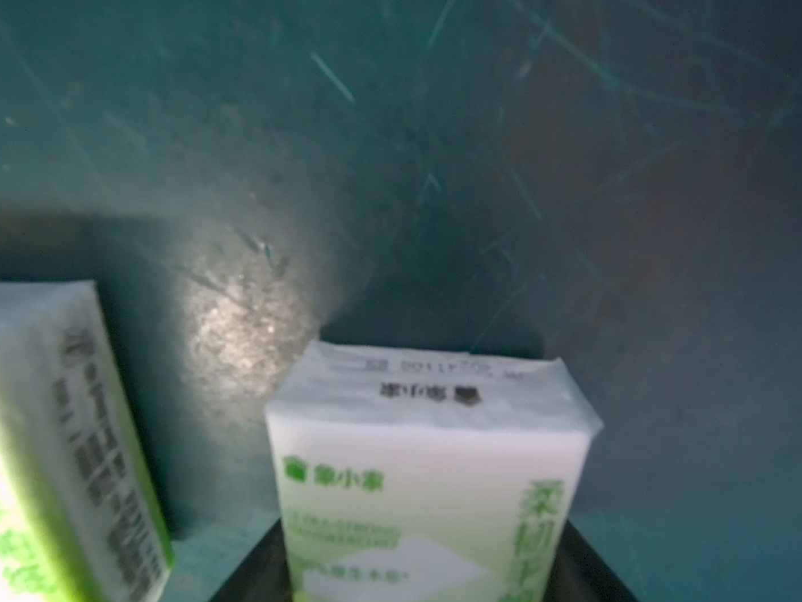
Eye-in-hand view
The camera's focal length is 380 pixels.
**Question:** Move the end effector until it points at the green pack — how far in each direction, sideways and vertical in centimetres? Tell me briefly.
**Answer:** Shift it 0.2 cm left and 3.5 cm up.

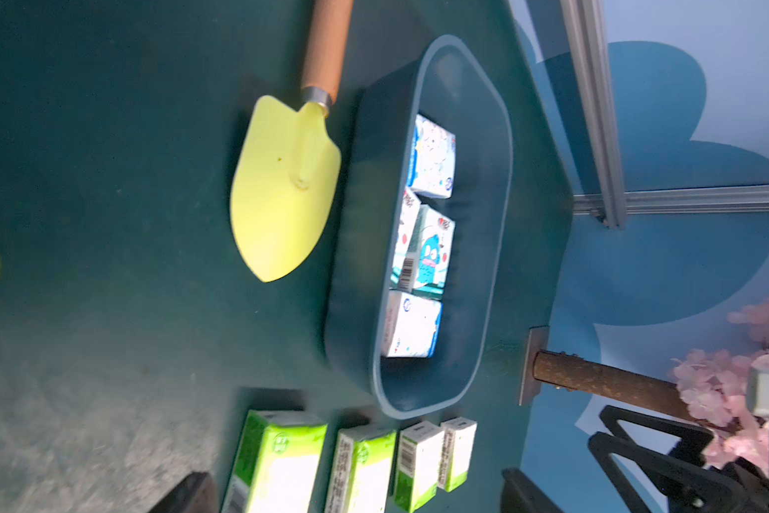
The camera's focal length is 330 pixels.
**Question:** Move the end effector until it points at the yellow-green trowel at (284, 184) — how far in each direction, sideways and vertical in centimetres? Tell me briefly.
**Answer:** Shift it 4.5 cm left and 4.5 cm up.

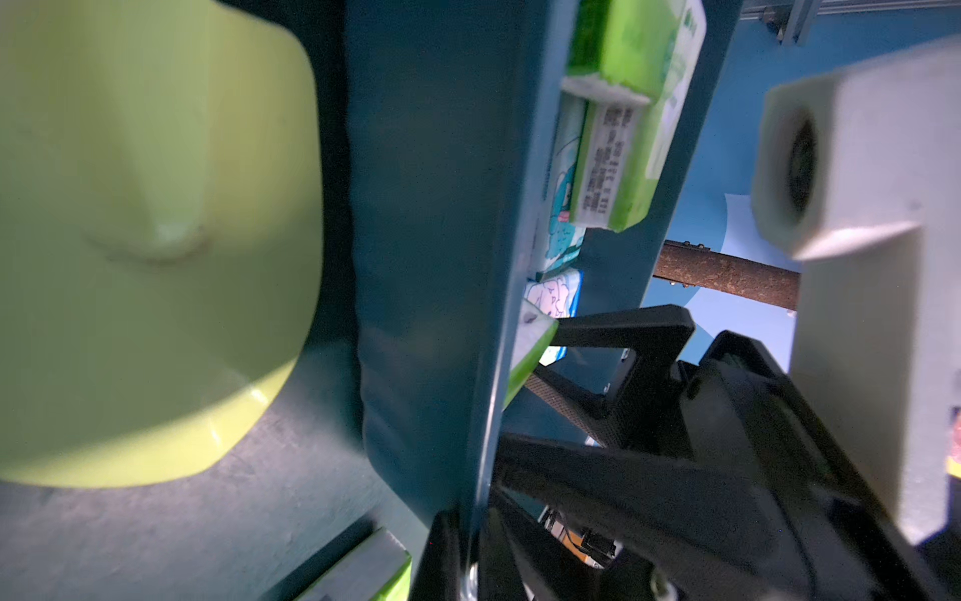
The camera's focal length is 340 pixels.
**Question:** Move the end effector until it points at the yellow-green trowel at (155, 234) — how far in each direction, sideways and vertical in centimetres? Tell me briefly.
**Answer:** Shift it 5.7 cm left and 7.4 cm up.

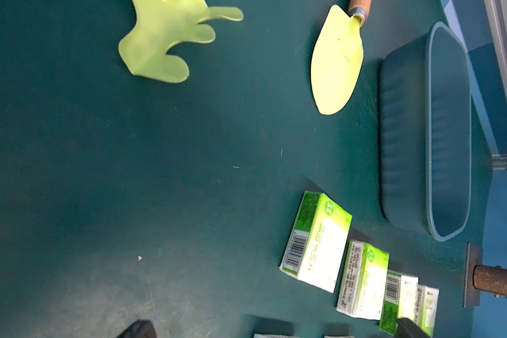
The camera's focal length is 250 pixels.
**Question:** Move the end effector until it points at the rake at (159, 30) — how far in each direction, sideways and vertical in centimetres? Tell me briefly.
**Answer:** Shift it 6.9 cm left and 9.5 cm up.

